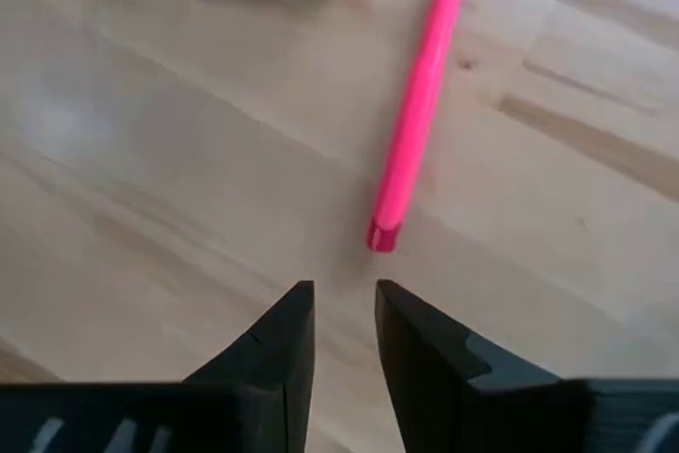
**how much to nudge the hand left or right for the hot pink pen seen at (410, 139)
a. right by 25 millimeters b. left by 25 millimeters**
a.

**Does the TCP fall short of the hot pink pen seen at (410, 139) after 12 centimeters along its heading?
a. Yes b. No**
b.

